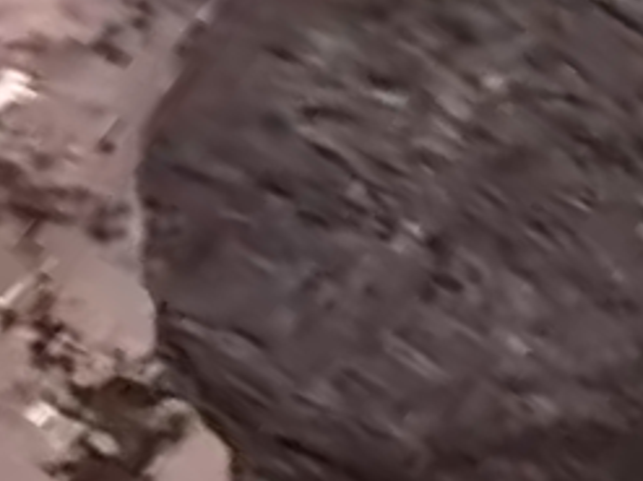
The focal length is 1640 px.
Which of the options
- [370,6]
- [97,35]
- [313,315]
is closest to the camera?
[313,315]

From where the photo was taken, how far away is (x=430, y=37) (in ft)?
1.73

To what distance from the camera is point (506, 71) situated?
1.701ft

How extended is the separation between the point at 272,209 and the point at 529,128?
0.08 m

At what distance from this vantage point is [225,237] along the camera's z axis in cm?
48.4

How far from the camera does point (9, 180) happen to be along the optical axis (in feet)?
2.76

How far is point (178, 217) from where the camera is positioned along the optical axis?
0.49m

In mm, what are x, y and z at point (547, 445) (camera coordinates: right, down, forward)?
(62, 57, 447)

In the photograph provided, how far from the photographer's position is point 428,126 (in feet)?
1.66

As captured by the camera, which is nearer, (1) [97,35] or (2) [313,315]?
(2) [313,315]

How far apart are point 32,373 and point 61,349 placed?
1.8 cm

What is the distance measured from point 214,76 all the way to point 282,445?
0.12 metres

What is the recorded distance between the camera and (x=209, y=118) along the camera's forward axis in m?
0.51

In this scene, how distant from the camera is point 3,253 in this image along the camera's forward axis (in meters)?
0.80

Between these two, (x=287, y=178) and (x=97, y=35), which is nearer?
(x=287, y=178)

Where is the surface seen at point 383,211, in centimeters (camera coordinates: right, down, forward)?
(1.9, -0.8, 48.8)

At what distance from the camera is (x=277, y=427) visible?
0.48 m

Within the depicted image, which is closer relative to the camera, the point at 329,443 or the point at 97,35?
the point at 329,443

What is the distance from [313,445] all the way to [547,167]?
109 mm

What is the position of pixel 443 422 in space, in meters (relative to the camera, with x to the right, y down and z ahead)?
(0.033, 0.049, 0.443)

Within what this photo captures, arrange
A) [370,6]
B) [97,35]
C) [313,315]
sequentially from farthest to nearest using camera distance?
1. [97,35]
2. [370,6]
3. [313,315]

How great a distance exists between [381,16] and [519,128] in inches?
2.53

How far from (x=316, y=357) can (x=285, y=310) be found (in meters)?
0.02
